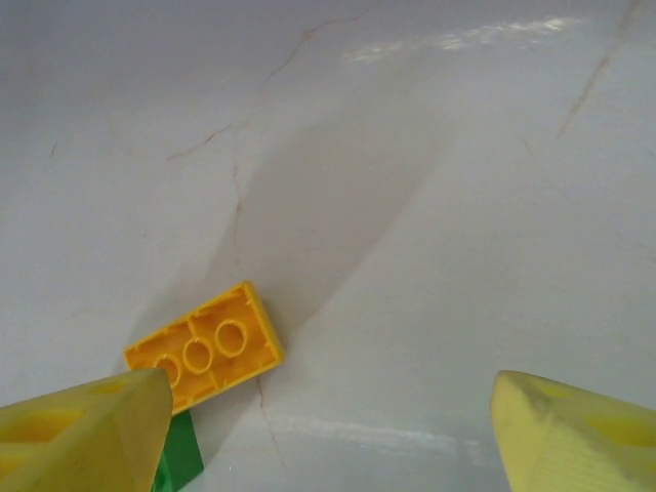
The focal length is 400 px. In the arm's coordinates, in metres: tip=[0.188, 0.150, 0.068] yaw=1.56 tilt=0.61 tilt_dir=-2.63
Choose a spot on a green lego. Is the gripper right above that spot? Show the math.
Green lego: at (180, 461)
Where the gripper would land: (383, 344)
Gap right in the picture ≈ -0.081 m
Gap up in the picture ≈ -0.052 m
Picture right, in the arm's axes = (cos(yaw), sin(yaw)) = (cos(1.56), sin(1.56)) = (0.011, 1.000)
Picture up, in the arm's axes = (-sin(yaw), cos(yaw)) = (-1.000, 0.011)
Move = gap right × picture right + gap up × picture up = -0.081 × (0.011, 1.000) + (-0.052) × (-1.000, 0.011) = (0.051, -0.082) m
Goal = tip + move = (0.188, 0.150) + (0.051, -0.082) = (0.239, 0.068) m
Length of the move = √(0.051² + (-0.082)²) = 0.097 m
Lined up (within 0.02 m)? 0.097 ≥ 0.02, so no
